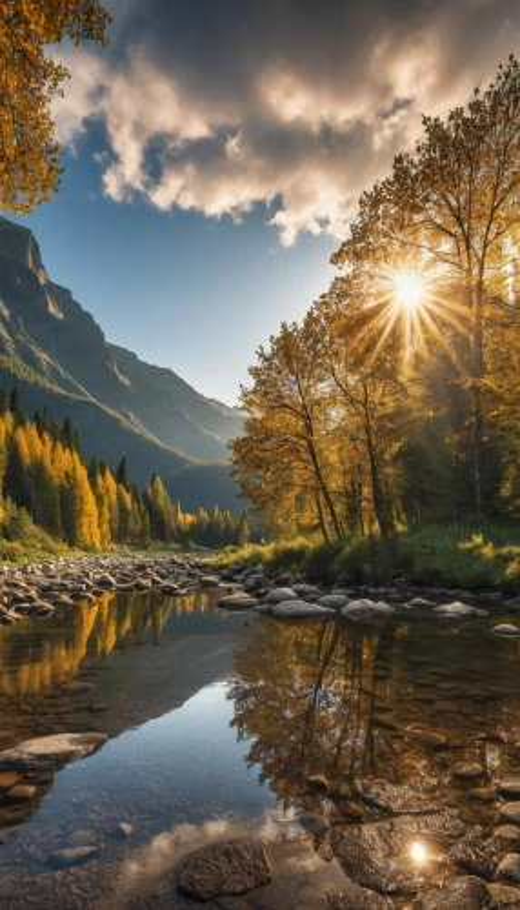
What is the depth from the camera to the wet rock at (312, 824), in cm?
340.8
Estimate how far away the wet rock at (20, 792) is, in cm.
380.1
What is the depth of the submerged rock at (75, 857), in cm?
300.6
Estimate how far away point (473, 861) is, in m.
2.95
